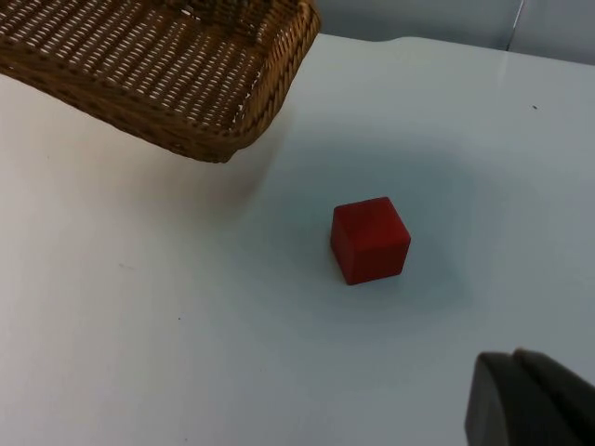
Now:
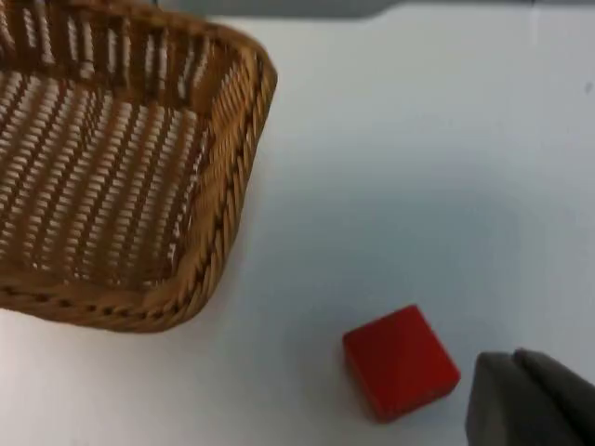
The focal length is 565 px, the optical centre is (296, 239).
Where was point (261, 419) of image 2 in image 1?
[262, 268]
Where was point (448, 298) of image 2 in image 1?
[410, 218]
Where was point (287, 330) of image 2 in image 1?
[288, 220]
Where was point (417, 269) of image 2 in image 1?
[391, 199]
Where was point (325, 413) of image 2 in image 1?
[310, 271]
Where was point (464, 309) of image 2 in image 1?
[421, 225]
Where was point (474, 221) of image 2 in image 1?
[437, 177]
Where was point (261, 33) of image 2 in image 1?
hidden
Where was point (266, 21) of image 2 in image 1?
hidden
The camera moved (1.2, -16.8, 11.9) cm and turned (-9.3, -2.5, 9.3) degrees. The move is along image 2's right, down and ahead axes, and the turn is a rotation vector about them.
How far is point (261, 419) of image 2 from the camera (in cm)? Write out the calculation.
Same point in image 1: (262, 268)
Lens distortion: small
Corrected for the turn = (262, 268) rotated by (9.3, 2.5, -9.3) degrees = (284, 180)
Shift in y = 180 - 419 = -239 px
Pixels from centre = 180 - 239 = -59 px
Depth = (focal length · move down - pixels from centre · move ahead) / shift = (565 · (-16.8) - (-59) · 11.9) / (-239) = (-9492 - (-702.1)) / (-239) = -8789.9 / (-239) = 36.8 cm
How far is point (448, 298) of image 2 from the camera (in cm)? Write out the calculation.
Same point in image 1: (410, 218)
Lens distortion: small
Corrected for the turn = (410, 218) rotated by (9.3, 2.5, -9.3) degrees = (426, 104)
Shift in y = 104 - 298 = -194 px
Pixels from centre = 104 - 239 = -135 px
Depth = (focal length · move down - pixels from centre · move ahead) / shift = (565 · (-16.8) - (-135) · 11.9) / (-194) = (-9492 - (-1606.5)) / (-194) = -7885.5 / (-194) = 40.6 cm
